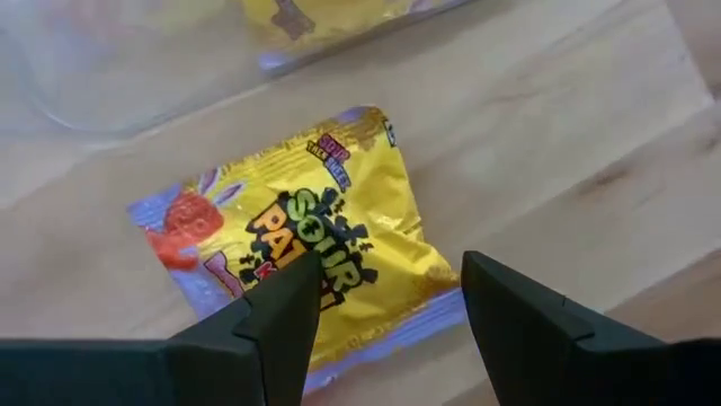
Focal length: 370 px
Q1. What's the range from the camera to the spot at [59, 81]? Reply in plain English.
A1. It's about 4.5 in away.

Q2. What's the range from the camera to the spot at [367, 148]? Reply in plain English.
A2. The spot at [367, 148] sits about 4.2 in away.

Q3. If you measured straight from the spot at [454, 358] to the spot at [504, 315] with a ruler, what would you get? Reply in plain English.
A3. My estimate is 2.1 in.

Q4. The spot at [454, 358] vs the spot at [504, 315]: is the first one farther from the camera? (yes/no)
A4. yes

Q5. How far does the spot at [189, 235] lie from the point of view of this shot? Reply in plain English.
A5. About 4.2 in.

Q6. what depth is the spot at [364, 307] at
Reply in plain English.
A6. 4.3 in or so.

